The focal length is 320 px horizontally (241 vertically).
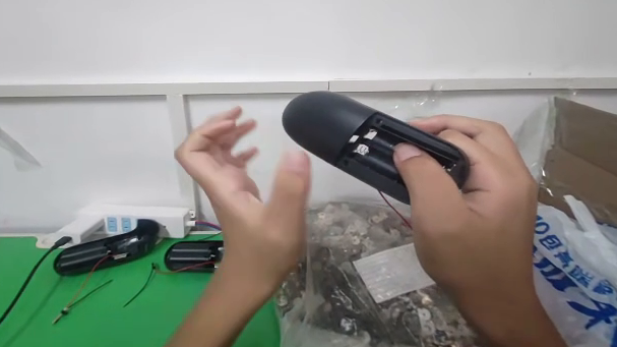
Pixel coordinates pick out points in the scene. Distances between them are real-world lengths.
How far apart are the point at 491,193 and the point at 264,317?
38.1 cm

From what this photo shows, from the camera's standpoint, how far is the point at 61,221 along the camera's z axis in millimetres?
603

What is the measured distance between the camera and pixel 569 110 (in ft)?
1.63

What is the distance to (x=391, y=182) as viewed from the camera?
0.20 metres

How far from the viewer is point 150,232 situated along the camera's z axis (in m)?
0.53

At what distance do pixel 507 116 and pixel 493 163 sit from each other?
442 millimetres

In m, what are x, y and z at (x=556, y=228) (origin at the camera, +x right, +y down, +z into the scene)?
(0.291, 0.077, 0.446)

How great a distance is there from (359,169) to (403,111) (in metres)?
0.34

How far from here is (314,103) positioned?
0.721 feet

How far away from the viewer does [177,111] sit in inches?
17.54

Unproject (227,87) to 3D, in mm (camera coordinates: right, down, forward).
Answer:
(-116, -158, 430)

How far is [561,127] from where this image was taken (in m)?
0.54

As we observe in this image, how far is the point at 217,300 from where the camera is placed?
0.25 m

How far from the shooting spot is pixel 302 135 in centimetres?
22.9

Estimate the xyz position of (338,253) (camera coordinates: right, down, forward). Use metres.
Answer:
(0.037, 0.131, 0.480)
